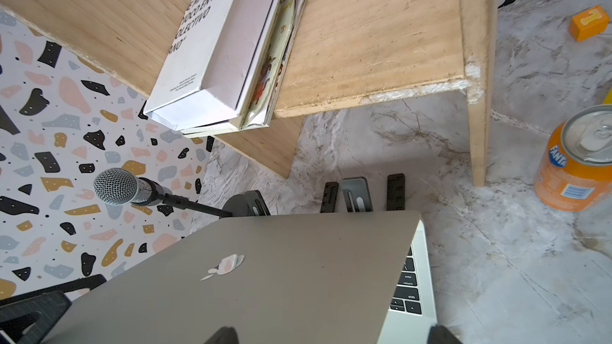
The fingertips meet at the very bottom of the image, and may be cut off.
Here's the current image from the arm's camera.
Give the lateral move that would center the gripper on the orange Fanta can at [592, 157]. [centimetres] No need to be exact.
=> right 22
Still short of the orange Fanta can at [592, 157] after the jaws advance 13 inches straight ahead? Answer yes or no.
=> No.
